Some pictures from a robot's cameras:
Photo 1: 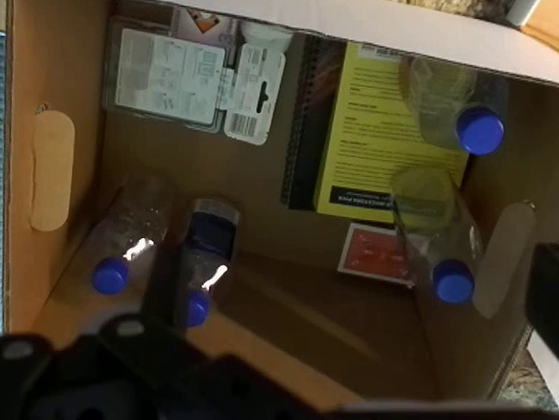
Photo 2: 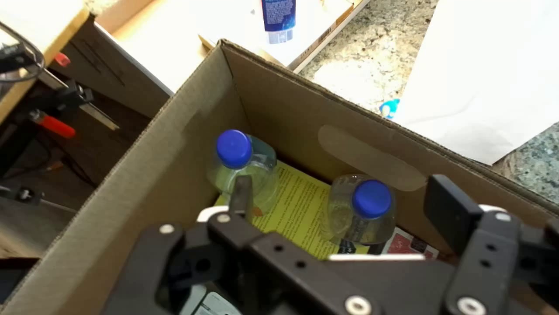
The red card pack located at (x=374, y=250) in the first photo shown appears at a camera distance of 71.5cm.
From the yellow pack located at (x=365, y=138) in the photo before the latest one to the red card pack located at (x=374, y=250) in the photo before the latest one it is 14.5cm.
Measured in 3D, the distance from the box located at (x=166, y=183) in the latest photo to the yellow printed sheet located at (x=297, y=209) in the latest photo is 18.4cm.
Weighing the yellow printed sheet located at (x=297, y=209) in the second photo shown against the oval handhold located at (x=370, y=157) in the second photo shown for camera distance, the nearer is the oval handhold.
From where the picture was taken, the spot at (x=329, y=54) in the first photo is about 62.4cm away.
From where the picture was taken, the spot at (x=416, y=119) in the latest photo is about 45.0cm away.
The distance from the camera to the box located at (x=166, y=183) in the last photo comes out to 31.4cm.
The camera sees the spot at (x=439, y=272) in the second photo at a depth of 9.1cm.
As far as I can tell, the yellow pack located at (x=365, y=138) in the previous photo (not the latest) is 63.1cm from the camera.
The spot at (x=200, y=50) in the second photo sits 56.7cm from the camera.
